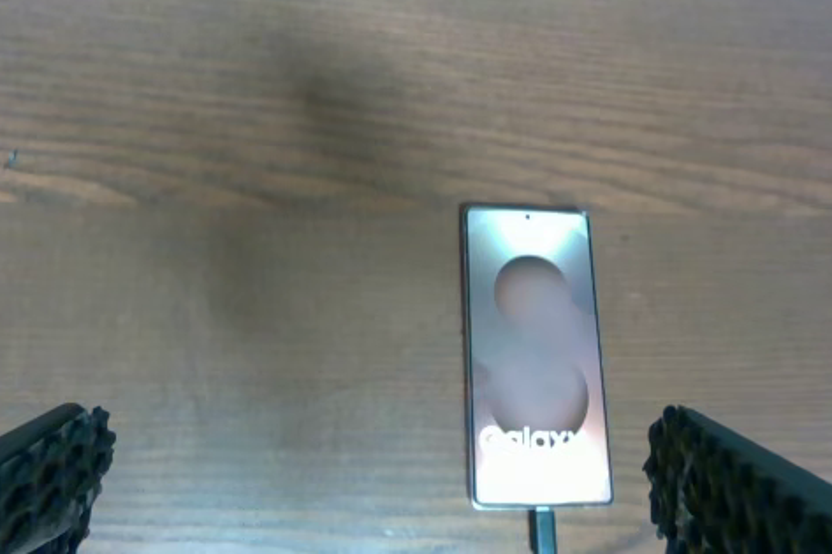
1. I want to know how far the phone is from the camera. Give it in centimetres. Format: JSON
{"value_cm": 31.7}
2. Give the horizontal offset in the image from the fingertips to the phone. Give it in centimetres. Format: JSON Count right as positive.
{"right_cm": 8.6}
